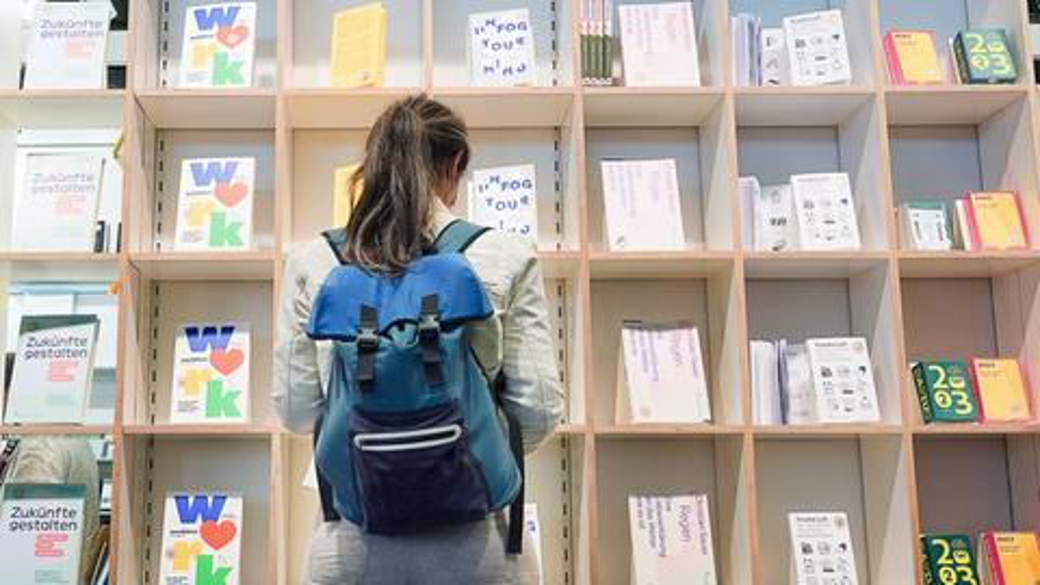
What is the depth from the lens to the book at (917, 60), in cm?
310.9
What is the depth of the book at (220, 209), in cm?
300.0
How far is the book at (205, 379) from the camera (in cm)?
293.2
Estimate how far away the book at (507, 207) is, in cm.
300.2
